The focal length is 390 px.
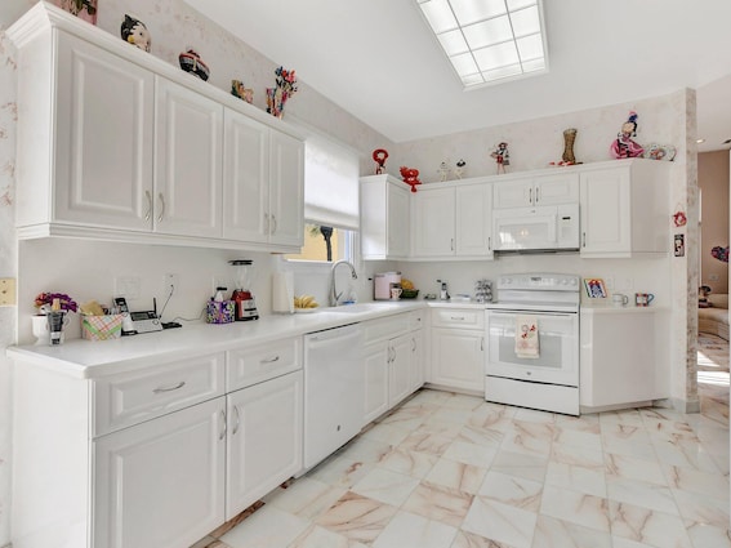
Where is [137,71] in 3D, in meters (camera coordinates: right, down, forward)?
(-1.00, -0.88, 1.70)

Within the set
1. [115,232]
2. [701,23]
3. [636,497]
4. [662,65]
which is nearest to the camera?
[115,232]

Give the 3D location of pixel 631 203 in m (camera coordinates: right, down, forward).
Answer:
(2.33, -0.62, 3.37)

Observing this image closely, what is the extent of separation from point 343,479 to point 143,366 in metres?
1.43

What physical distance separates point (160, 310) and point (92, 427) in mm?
915

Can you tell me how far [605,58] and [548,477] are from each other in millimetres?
3004

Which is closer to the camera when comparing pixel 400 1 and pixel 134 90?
pixel 134 90

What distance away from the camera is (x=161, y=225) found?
1.80 m

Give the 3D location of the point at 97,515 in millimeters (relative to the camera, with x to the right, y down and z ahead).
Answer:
(-891, 802, 1294)

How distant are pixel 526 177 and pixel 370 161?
1623 millimetres

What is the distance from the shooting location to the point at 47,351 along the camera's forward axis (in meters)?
1.51

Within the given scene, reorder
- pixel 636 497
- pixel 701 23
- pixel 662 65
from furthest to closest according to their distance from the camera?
pixel 662 65 → pixel 701 23 → pixel 636 497

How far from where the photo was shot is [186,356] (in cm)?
157

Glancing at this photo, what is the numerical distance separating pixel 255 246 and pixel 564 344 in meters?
2.69

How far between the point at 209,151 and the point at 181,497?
160 centimetres

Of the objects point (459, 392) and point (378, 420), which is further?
point (459, 392)

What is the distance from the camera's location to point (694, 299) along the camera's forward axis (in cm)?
338

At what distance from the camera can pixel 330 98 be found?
3.55 metres

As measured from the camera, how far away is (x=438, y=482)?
7.43 ft

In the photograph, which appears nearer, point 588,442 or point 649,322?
point 588,442

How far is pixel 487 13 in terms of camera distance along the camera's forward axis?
7.49 ft

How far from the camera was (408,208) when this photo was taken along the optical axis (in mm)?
4344

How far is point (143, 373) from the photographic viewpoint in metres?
1.43
